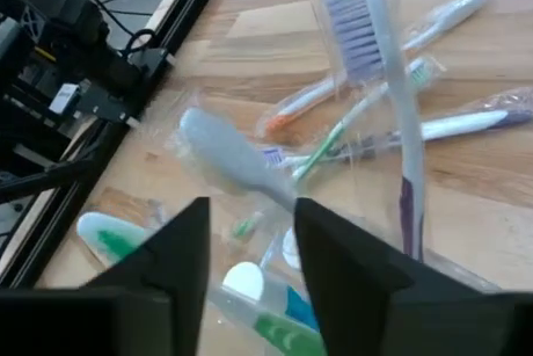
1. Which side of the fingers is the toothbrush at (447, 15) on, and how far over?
For the toothbrush at (447, 15): 153 mm right.
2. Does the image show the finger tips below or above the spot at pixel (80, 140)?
In the image, the finger tips are below the spot at pixel (80, 140).
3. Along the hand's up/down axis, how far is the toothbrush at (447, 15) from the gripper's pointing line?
Target offset 51 mm up.
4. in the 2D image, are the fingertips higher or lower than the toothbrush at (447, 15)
The fingertips are lower in the 2D image.
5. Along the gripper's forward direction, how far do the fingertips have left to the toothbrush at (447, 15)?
That'd be 188 mm.
